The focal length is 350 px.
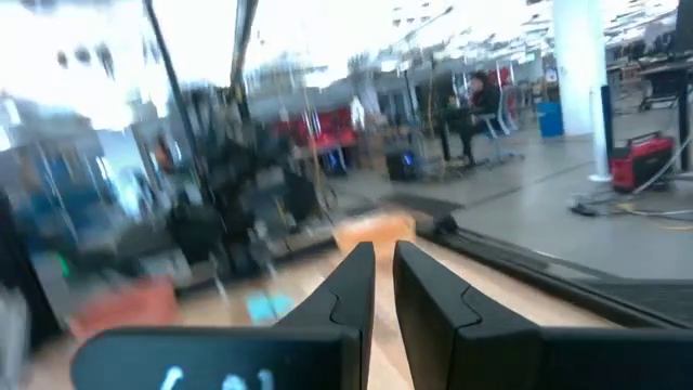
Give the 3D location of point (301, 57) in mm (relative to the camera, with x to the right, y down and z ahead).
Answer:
(-639, -1764, 4486)

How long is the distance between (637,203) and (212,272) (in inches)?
132.60

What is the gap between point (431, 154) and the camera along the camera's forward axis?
15.991 ft

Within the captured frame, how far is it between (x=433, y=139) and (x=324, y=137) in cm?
148.4

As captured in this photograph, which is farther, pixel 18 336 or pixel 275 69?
pixel 275 69

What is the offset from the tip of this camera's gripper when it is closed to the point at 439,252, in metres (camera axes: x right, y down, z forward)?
(0.152, 0.085, 0.553)

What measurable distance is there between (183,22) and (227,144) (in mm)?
3995

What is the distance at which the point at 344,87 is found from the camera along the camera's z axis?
183.04 inches

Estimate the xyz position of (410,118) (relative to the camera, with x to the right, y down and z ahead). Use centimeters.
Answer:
(79.2, -105.6, 477.5)

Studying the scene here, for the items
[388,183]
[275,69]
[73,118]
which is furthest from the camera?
[388,183]

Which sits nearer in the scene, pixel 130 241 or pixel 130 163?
pixel 130 241

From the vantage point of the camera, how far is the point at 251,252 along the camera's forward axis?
74.7 centimetres

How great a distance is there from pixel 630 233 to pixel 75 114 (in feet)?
15.818

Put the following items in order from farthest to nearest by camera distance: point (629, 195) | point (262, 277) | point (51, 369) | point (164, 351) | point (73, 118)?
point (73, 118)
point (629, 195)
point (262, 277)
point (51, 369)
point (164, 351)

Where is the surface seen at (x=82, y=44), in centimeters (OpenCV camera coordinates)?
(-257.3, -145.4, 335.3)

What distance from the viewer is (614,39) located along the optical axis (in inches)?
156.75

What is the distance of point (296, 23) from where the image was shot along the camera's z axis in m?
4.386

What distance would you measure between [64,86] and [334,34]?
2.944 m

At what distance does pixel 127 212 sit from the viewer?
353.2cm

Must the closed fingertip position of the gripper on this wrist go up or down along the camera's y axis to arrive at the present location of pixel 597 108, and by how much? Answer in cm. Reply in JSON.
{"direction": "up", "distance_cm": 84.8}

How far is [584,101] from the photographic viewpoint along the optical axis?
4.353 meters

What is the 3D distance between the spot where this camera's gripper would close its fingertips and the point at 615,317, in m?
0.401

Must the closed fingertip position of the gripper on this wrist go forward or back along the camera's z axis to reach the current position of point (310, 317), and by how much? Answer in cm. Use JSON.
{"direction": "back", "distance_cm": 4.7}

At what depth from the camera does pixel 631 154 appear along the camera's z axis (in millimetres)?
3007

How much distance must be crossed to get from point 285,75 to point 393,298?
4.412 m

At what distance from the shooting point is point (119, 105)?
349.4 centimetres

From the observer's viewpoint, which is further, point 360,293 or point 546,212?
point 546,212
